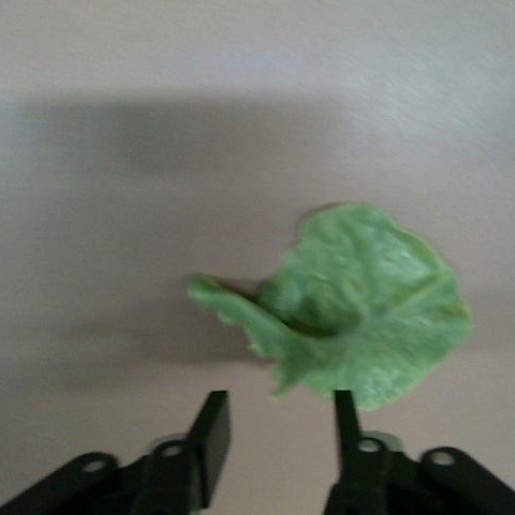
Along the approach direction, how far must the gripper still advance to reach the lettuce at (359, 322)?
5 centimeters

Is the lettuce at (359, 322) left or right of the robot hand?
Right

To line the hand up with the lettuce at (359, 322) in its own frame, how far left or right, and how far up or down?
Right 4 centimeters; up 2 centimeters

